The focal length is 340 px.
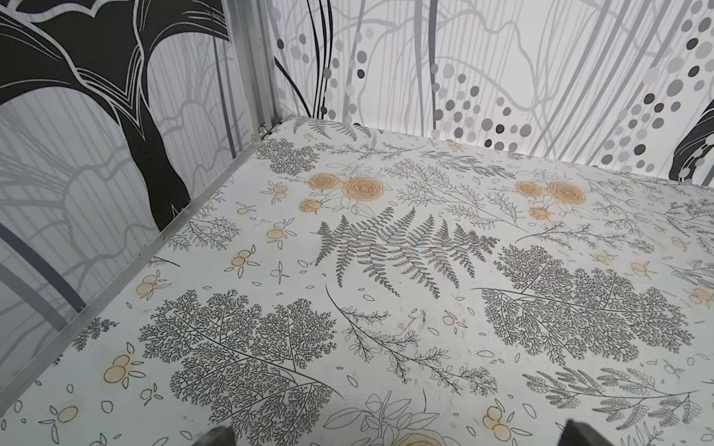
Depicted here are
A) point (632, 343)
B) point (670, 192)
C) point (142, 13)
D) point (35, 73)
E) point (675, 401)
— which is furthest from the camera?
point (670, 192)

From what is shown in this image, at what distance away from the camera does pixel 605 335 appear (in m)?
0.223

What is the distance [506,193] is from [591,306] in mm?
149

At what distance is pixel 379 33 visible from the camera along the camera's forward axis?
40.7 cm

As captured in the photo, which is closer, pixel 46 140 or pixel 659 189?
pixel 46 140

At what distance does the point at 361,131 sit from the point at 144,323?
0.327 metres

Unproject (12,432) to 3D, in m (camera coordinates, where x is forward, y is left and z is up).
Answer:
(0.192, 0.180, -0.104)

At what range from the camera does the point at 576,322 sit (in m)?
0.231

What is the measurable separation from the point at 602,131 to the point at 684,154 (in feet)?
0.334

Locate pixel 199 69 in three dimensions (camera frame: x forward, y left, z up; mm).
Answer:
(386, 162, 148)

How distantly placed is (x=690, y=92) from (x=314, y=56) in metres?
0.434

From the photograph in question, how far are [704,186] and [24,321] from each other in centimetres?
68.8

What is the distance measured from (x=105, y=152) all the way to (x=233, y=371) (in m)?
0.204

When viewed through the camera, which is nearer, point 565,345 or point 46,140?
point 565,345

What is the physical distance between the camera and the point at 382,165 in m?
0.400

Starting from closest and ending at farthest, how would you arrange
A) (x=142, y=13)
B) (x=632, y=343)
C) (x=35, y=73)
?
(x=632, y=343) → (x=35, y=73) → (x=142, y=13)

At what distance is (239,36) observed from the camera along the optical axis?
0.430 metres

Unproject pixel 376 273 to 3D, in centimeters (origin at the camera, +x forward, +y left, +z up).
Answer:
(27.1, -1.8, -3.9)

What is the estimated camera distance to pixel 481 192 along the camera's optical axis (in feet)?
1.183

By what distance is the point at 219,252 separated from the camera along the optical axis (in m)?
0.291

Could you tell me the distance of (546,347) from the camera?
21.7 cm

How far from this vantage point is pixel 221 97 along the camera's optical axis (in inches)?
16.71

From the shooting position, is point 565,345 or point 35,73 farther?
point 35,73
